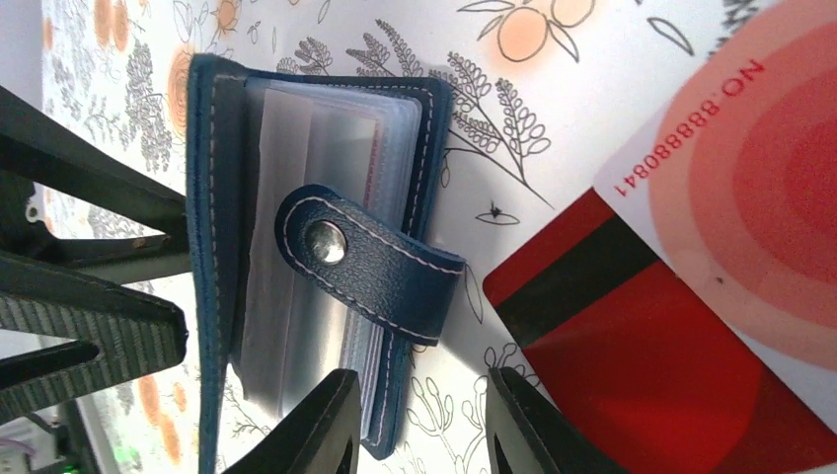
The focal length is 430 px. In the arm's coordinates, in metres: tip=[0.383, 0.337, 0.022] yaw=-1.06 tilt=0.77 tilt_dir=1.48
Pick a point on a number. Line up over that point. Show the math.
Number: at (698, 121)
Spot straight below the gripper: (460, 376)
Offset right in the image ≈ 0.050 m
Offset up in the image ≈ 0.054 m
Image right, in the arm's axes = (cos(yaw), sin(yaw)) = (cos(-1.06), sin(-1.06)) = (0.489, -0.872)
Image up, in the arm's axes = (-sin(yaw), cos(yaw)) = (0.872, 0.489)
Move = offset right * image right + offset up * image up = 0.050 * (0.489, -0.872) + 0.054 * (0.872, 0.489) = (0.072, -0.017) m
New position = tip + move = (0.383, 0.337) + (0.072, -0.017) = (0.455, 0.320) m
Length of the move = sqrt(0.072^2 + (-0.017)^2) = 0.074 m
Already lined up (within 0.02 m)? 0.074 >= 0.02, so no
